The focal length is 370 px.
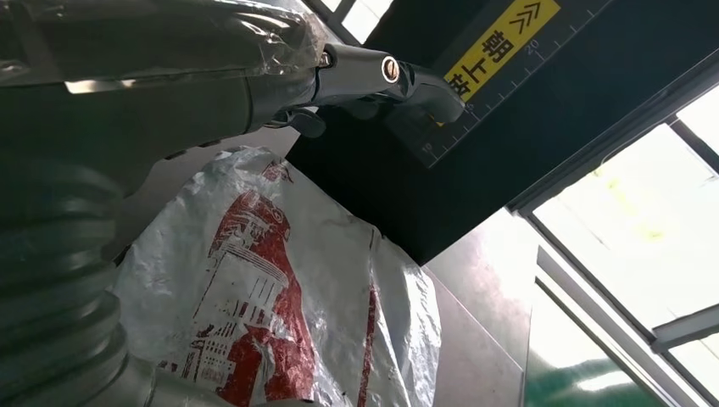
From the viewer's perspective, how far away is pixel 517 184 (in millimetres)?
241

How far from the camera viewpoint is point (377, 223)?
296 mm

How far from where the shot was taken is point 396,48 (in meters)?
0.235
